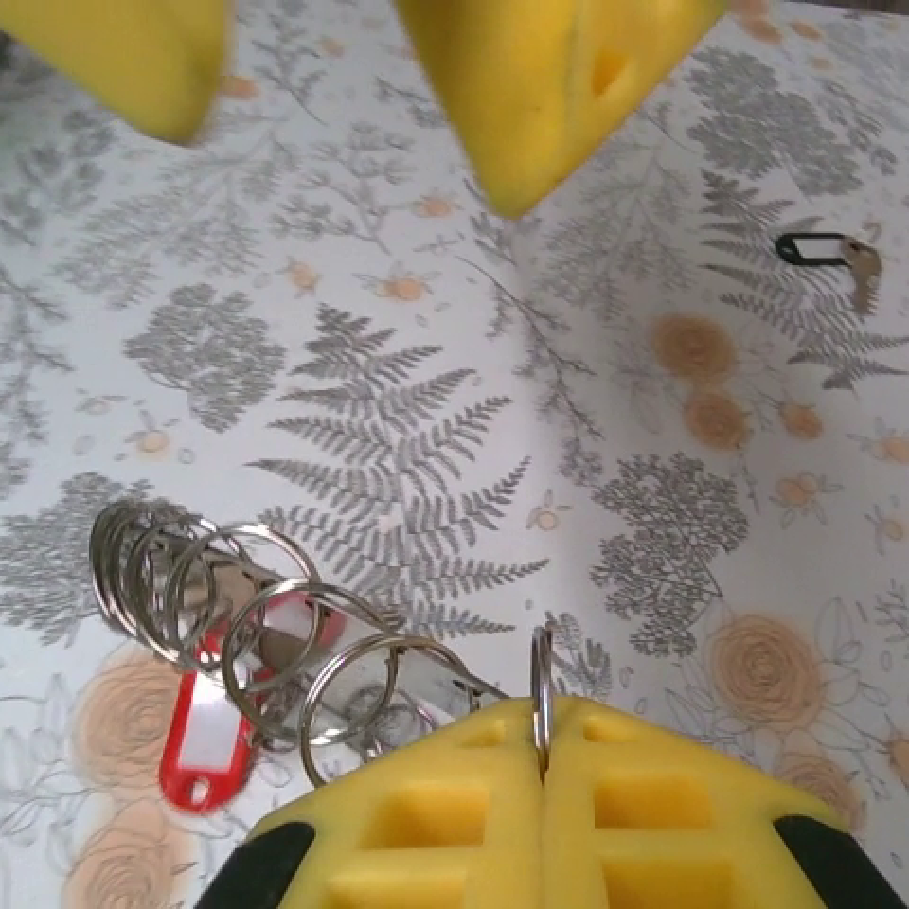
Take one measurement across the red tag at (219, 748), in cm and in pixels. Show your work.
True size ≈ 2.3 cm
Opposite edges: (168, 736), (251, 757)
Apparent size = √((251 − 168)² + (757 − 736)²) = 86 px
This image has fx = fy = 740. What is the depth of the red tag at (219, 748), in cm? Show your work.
Distance = focal length × true size ÷ apparent size = 740 × 2.3 ÷ 86 = 19.8 cm
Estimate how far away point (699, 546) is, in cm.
27.6
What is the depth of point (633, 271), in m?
0.356
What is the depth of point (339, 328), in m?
0.306
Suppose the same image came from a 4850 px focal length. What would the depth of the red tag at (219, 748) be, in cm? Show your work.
Distance = focal length × true size ÷ apparent size = 4850 × 2.3 ÷ 86 = 129.7 cm
